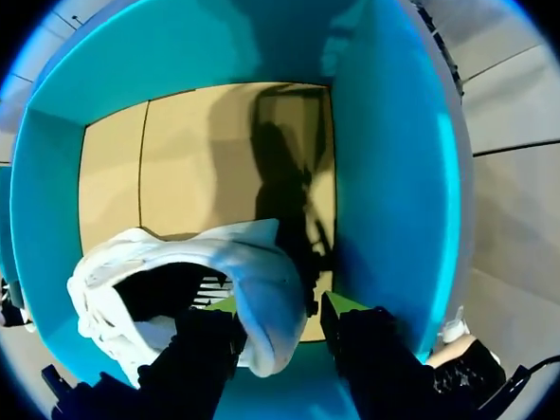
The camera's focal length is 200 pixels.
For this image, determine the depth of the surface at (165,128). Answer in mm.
That's 184mm.
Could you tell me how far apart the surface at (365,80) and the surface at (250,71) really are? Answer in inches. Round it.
I'd say 5in.
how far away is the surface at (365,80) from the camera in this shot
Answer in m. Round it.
Roughly 0.10m from the viewpoint.
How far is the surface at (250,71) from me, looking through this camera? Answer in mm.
The depth is 162mm.
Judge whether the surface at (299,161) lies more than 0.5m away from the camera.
no
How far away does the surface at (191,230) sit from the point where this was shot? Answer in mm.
Close to 186mm.
